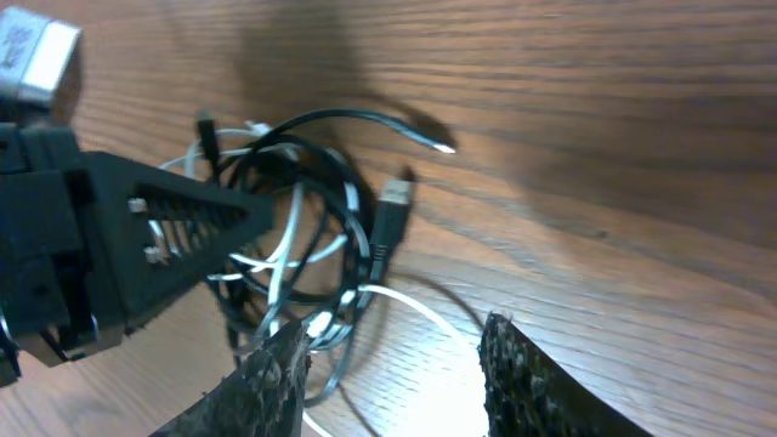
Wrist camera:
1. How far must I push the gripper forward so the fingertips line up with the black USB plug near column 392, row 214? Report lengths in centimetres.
10.6
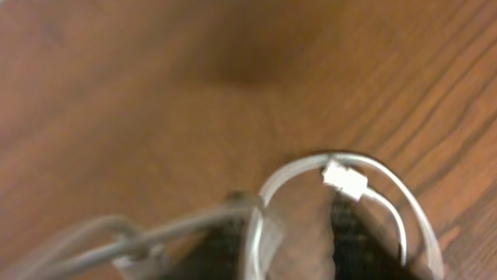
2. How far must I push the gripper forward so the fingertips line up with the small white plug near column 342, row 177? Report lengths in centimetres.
9.3
